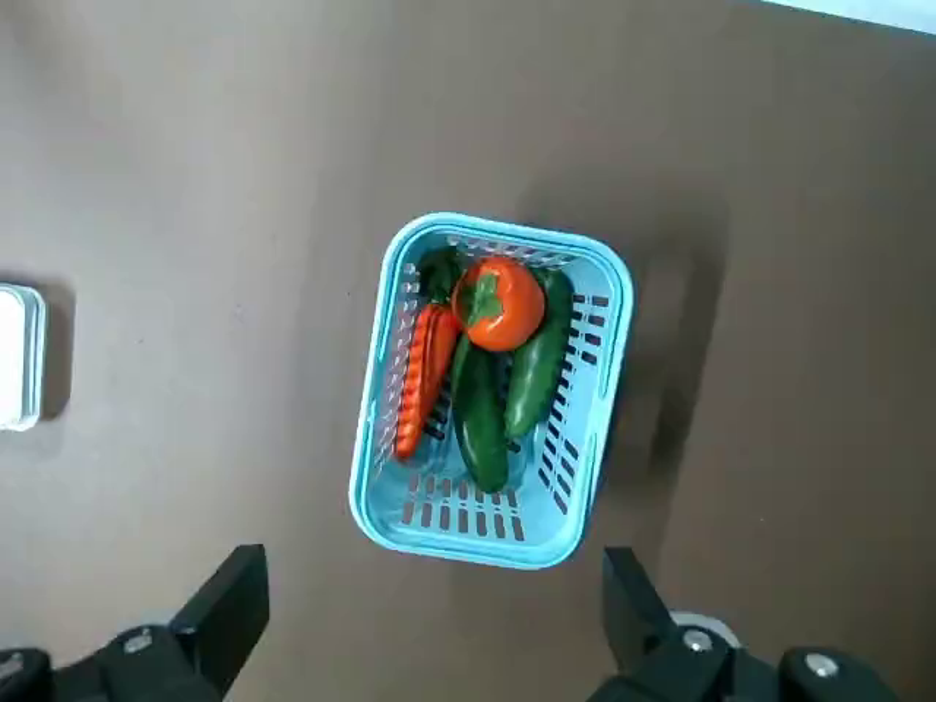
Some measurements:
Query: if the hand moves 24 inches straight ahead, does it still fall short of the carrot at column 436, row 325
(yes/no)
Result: No
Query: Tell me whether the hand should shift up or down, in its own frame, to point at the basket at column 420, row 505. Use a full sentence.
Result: To aim directly at the basket at column 420, row 505, the end effector must shift, in its own frame, down.
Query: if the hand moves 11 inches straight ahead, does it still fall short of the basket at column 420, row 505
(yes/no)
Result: Yes
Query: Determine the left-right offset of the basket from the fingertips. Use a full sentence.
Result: With respect to the gripper tips, the lateral displacement of the basket is 1.5 inches to the left.
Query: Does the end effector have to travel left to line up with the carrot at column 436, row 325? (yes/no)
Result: Yes
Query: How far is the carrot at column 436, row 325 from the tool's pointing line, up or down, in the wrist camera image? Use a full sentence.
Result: In the wrist camera image, the vertical offset of the carrot at column 436, row 325 from the gripper's pointing line is 1.4 inches up.
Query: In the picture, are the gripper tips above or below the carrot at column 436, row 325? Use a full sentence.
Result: The gripper tips appear below the carrot at column 436, row 325 in the picture.
